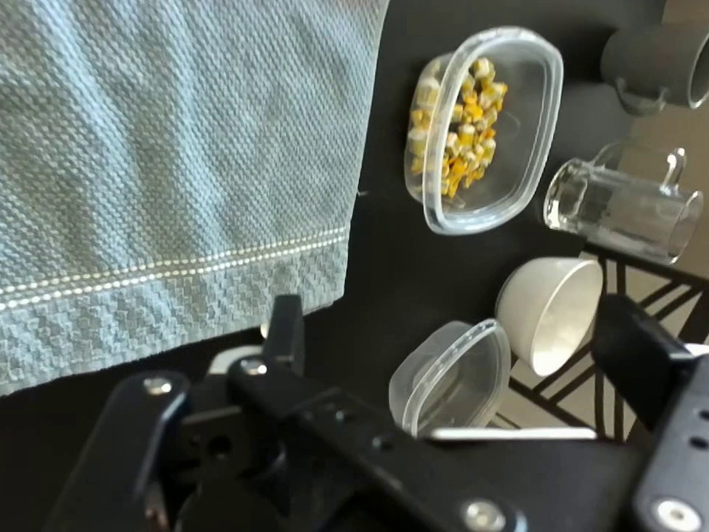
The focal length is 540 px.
The towel located at (118,171) sits 30 cm from the camera.
Looking through the camera, the spot at (198,63) is about 31 cm away.
Comparing how far the spot at (417,28) and the spot at (424,304) are from the camera, the farther is the spot at (424,304).
The estimated depth of the spot at (13,499) from the camera is 33 cm.
The camera is separated from the spot at (90,233) by 30 cm.
The distance from the camera to the spot at (408,205) comes out to 49 cm.
